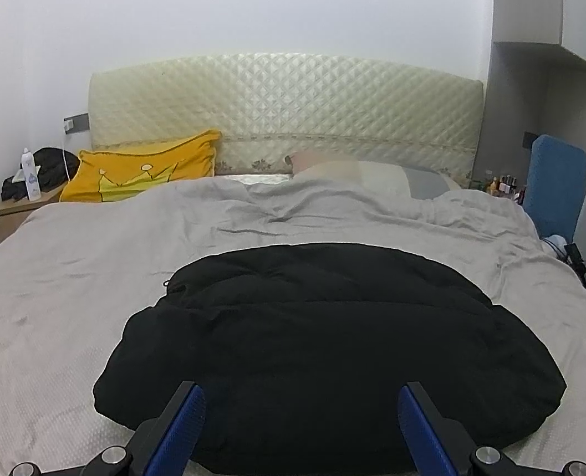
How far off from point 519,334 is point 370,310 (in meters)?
0.231

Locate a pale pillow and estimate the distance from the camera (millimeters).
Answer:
(363, 174), 1171 millimeters

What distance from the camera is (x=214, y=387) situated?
298 mm

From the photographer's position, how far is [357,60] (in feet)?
4.169

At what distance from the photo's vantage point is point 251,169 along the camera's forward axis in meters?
1.433

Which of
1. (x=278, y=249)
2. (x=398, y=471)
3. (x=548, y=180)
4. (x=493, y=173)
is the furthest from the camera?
(x=493, y=173)

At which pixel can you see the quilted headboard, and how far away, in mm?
(286, 107), 1349 mm

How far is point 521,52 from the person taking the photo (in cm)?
117.6

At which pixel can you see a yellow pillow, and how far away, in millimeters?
[142,174], 1178 millimeters

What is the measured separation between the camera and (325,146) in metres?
1.410

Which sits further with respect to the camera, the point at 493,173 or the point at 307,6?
the point at 493,173

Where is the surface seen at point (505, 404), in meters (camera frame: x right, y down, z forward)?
(0.245, 0.180, 0.299)

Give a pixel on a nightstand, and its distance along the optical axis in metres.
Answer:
(14,210), 1.088 metres

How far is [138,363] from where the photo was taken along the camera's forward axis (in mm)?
301

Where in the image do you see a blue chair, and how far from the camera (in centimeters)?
(558, 185), 105.9 centimeters

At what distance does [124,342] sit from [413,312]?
330 mm

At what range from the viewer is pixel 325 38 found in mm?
1284

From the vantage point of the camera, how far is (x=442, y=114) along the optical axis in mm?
1349

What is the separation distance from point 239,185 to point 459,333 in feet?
2.356

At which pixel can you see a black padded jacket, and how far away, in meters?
(325, 362), 0.319 meters

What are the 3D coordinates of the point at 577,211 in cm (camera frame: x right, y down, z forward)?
(122.4, -17.8, 110.1)

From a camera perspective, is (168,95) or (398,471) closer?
(398,471)

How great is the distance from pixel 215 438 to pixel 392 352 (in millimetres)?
199
